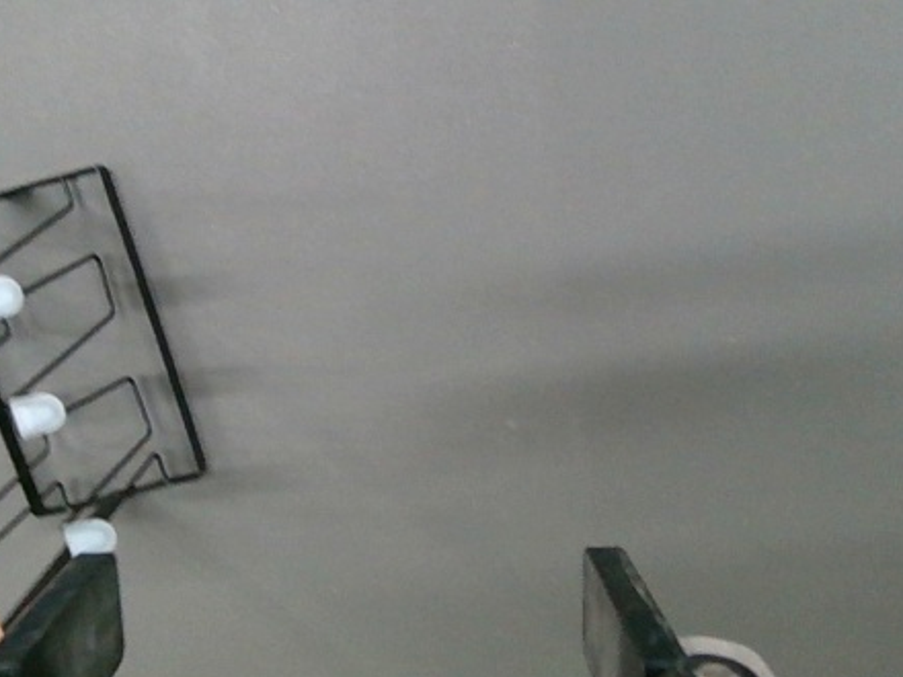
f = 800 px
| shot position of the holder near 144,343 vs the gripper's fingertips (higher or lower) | higher |
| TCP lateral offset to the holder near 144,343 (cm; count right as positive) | -16.9 |
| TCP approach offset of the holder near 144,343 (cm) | 38.4 |
